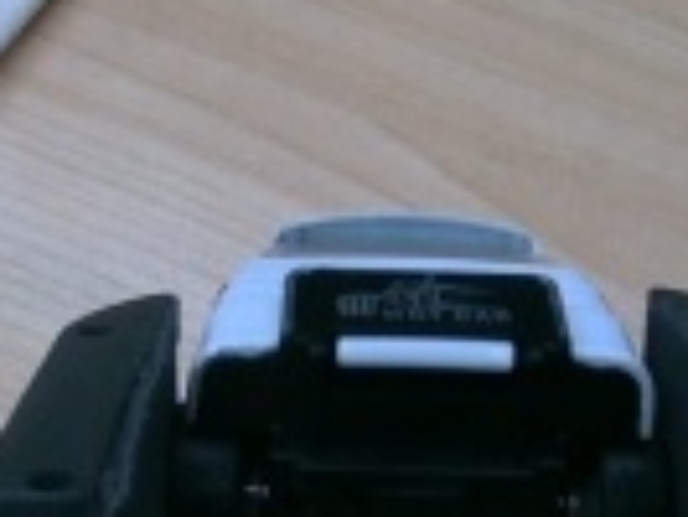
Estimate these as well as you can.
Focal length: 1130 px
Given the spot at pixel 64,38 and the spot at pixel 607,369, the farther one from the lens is the spot at pixel 64,38.
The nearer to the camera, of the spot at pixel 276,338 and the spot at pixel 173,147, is the spot at pixel 276,338.
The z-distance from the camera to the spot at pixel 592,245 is 7.3 in.
